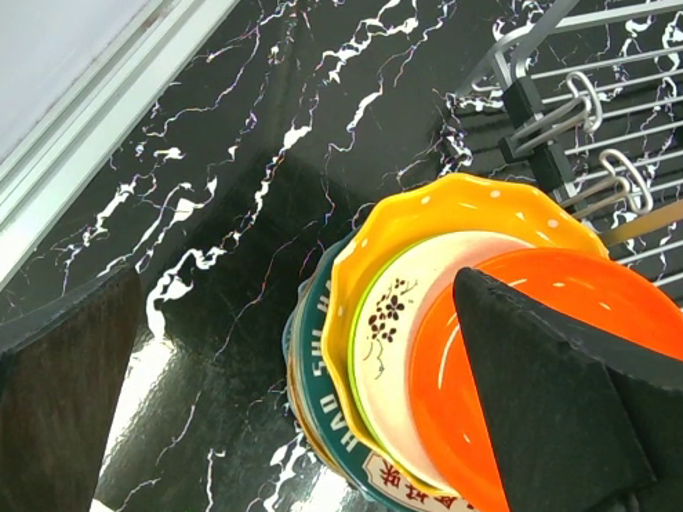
<question>What horizontal direction, left or right, takes the teal plate at column 378, row 478 to the orange plate at column 584, row 286 in this picture?</question>
<answer>right</answer>
<question>With the orange plate at column 584, row 286 as the reference, is the teal plate at column 378, row 478 down or up on screen?</question>
<answer>down</answer>
